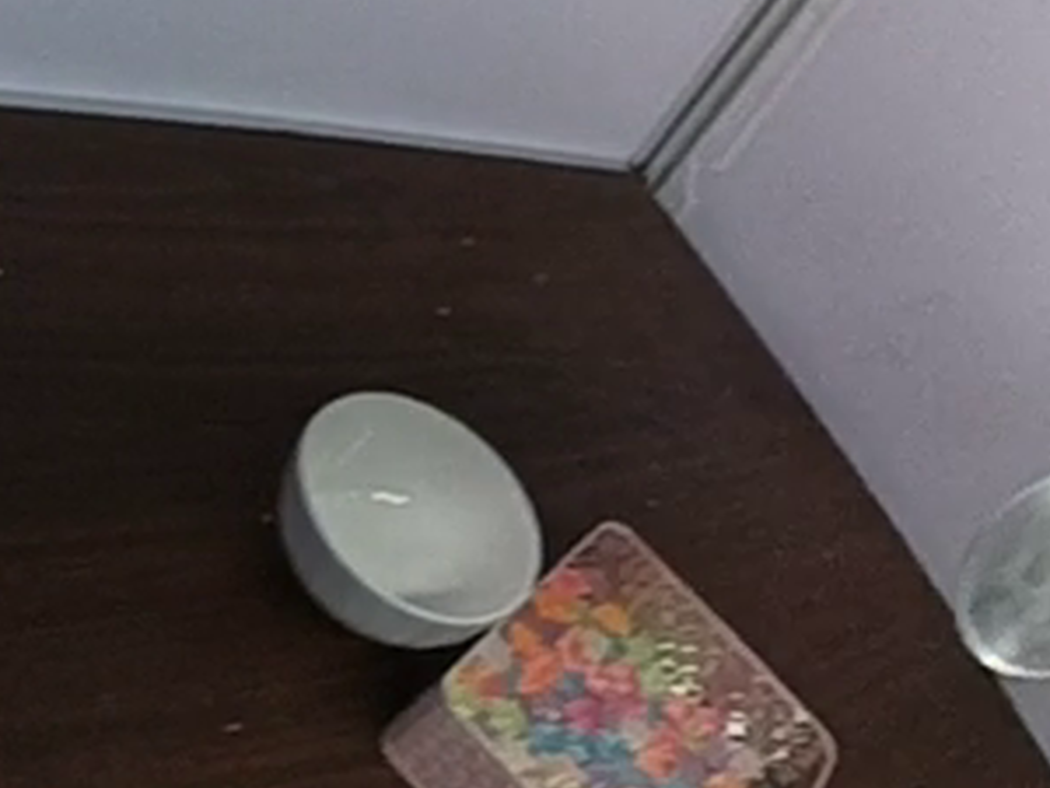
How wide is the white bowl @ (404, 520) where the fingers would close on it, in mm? 115 millimetres
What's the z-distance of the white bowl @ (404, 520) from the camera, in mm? 543 millimetres
